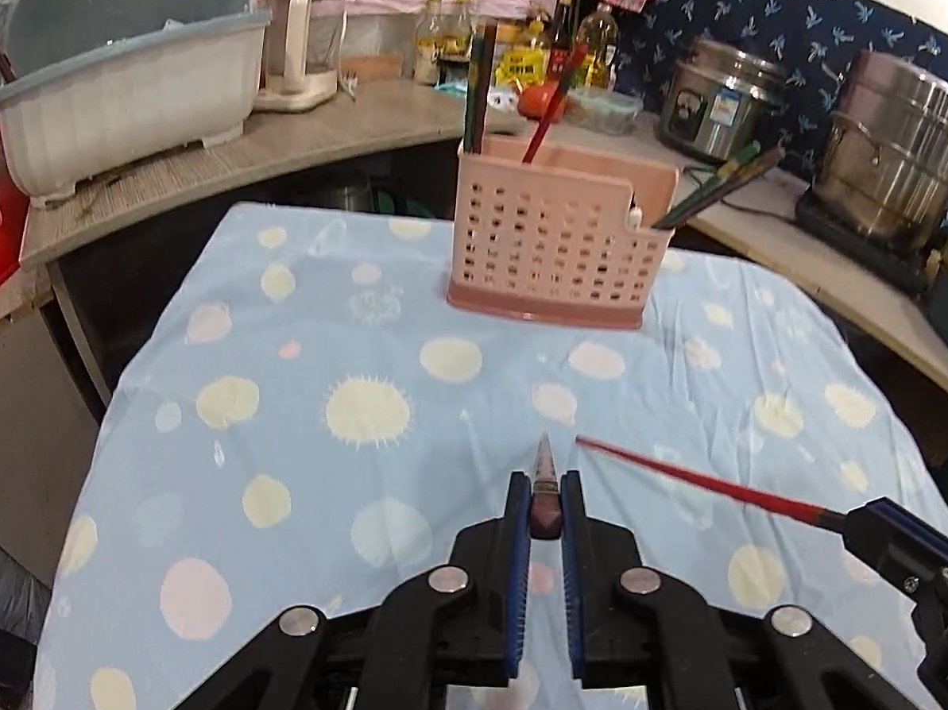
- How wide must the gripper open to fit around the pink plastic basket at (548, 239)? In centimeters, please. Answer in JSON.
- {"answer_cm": 18.2}
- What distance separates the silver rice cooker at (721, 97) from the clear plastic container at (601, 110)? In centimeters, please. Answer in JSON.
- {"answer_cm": 24.6}
